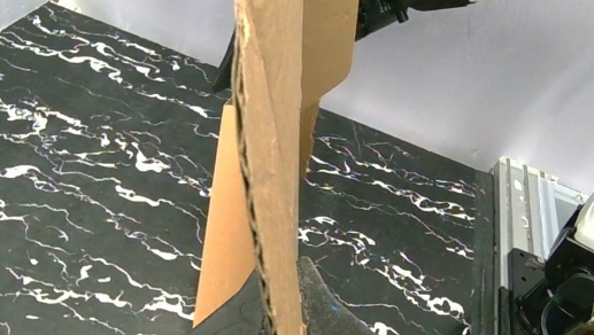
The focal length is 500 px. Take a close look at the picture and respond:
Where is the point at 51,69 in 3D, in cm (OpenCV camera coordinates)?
(-32.7, -13.0, 66.7)

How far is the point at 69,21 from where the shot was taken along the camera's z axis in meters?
0.753

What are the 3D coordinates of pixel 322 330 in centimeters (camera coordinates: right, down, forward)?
(0.4, 2.8, 8.4)

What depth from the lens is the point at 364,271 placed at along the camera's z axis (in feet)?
1.836

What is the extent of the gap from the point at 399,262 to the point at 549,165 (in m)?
0.352

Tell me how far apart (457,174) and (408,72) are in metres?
0.166

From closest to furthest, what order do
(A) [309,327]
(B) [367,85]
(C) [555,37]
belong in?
1. (A) [309,327]
2. (C) [555,37]
3. (B) [367,85]

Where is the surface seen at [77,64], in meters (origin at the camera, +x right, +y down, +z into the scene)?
(-0.300, -0.140, 0.686)

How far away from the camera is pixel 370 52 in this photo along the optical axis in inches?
28.61

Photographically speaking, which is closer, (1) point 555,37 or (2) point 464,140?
(1) point 555,37

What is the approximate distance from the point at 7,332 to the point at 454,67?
622 millimetres

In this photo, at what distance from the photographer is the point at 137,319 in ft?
1.476

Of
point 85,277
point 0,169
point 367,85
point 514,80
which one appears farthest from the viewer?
point 367,85

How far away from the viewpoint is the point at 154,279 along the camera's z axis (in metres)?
0.485

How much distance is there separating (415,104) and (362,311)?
0.363m

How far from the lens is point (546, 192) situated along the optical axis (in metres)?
0.757

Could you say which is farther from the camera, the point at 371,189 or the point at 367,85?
the point at 367,85

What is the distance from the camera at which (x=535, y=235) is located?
682mm

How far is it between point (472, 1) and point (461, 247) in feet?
1.044

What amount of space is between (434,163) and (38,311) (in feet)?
1.800

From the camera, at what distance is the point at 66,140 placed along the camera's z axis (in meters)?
0.583

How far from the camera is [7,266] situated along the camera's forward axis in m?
0.454

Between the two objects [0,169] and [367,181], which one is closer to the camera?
[0,169]
